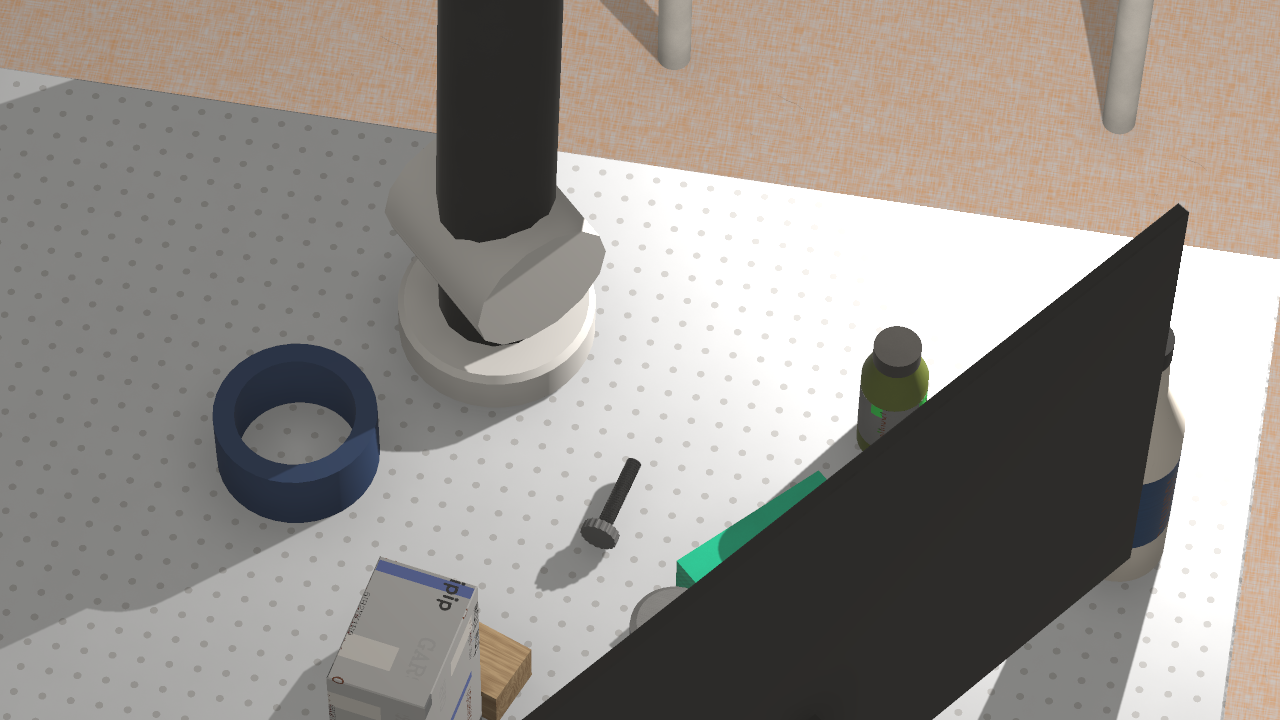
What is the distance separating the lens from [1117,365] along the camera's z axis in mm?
2894

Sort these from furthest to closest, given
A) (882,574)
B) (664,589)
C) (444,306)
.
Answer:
1. (444,306)
2. (664,589)
3. (882,574)

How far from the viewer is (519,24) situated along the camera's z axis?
10.037 feet

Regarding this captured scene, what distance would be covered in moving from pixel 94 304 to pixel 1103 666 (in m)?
0.688

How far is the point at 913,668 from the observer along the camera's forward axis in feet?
9.780

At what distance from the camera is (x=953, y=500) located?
285.2 cm

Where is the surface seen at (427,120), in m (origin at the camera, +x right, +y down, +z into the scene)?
(-0.179, -0.201, 4.444)

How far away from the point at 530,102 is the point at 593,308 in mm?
258

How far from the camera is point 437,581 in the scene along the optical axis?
3.072m

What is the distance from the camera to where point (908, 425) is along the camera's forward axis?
107.98 inches

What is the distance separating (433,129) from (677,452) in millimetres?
1152

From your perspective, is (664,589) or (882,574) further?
(664,589)

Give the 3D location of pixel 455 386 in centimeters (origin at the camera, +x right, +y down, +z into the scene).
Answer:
(-11.6, 1.7, 333.4)

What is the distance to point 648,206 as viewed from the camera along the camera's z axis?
3435mm

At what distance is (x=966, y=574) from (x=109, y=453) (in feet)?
2.125

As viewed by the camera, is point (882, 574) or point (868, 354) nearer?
point (882, 574)

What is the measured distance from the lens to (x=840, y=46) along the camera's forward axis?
4.490 metres
